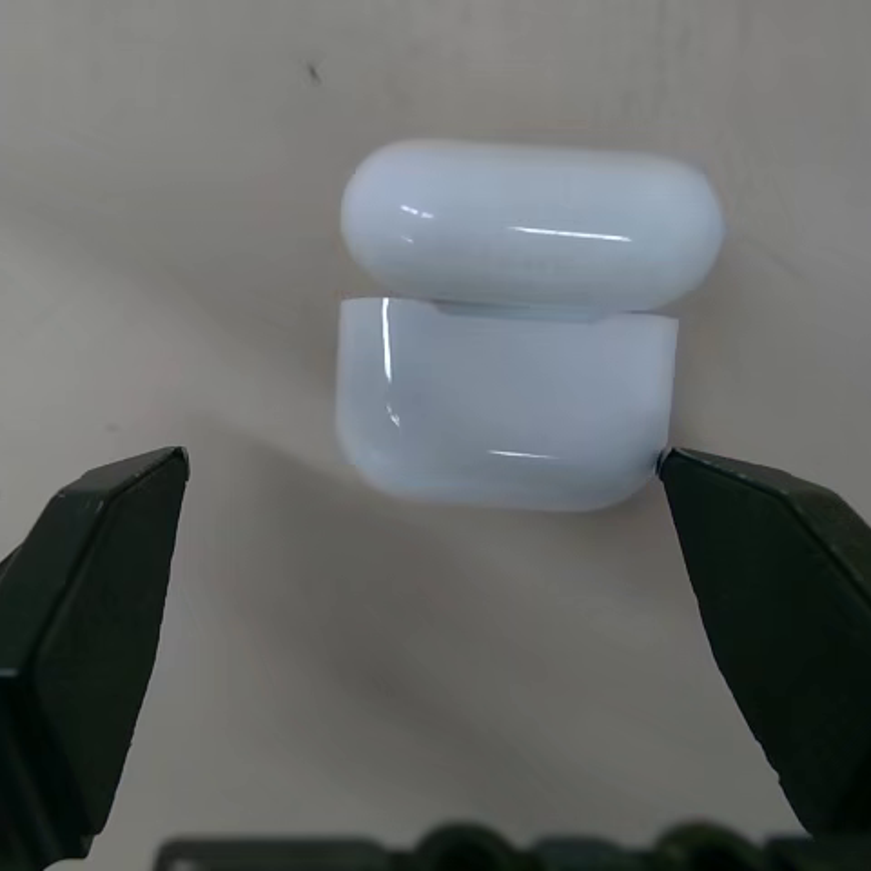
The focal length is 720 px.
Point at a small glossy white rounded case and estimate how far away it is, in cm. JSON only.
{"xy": [510, 385], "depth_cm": 9.3}
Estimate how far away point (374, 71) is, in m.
0.110
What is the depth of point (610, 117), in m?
0.107
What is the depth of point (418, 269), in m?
0.091
